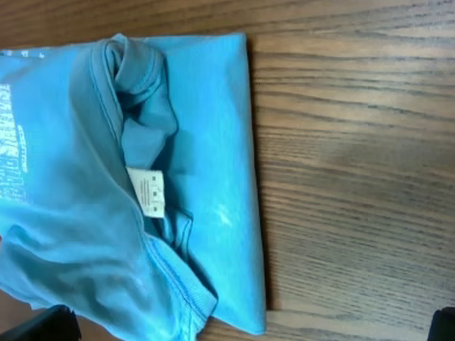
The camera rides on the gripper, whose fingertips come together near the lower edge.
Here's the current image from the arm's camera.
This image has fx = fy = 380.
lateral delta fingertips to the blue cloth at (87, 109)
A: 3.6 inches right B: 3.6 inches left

B

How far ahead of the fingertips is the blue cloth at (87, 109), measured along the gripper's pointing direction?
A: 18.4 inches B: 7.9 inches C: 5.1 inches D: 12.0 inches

C

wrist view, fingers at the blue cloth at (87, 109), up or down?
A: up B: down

A

